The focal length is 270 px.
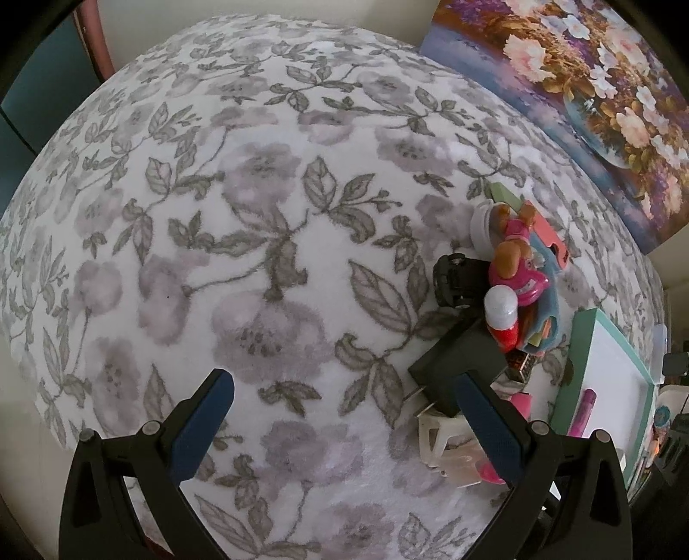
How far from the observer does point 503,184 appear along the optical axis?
8.36 inches

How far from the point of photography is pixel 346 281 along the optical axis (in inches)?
6.67

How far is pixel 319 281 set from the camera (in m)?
0.167

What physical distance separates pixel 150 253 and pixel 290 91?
0.673ft

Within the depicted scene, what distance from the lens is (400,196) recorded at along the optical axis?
0.191 meters

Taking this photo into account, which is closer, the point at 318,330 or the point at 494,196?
the point at 318,330

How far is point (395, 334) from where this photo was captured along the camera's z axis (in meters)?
0.166

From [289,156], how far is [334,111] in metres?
0.075

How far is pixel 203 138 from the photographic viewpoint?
0.182 m

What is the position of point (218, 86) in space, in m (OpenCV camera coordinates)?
(-0.141, -0.236, 0.203)

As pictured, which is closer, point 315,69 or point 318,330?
point 318,330

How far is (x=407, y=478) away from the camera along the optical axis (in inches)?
5.66

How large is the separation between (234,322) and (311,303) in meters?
0.050

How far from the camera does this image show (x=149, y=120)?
18.3 centimetres

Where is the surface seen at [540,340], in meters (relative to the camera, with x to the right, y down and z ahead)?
(0.131, 0.030, 0.139)

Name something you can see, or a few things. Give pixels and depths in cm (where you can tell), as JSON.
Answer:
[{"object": "tray", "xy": [603, 379]}, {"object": "flower painting", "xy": [581, 86]}, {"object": "black toy car", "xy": [457, 280], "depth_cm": 15.2}, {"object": "black charger block", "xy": [457, 366], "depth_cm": 14.0}]

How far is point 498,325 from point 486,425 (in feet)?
0.221

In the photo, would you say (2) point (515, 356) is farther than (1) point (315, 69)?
No
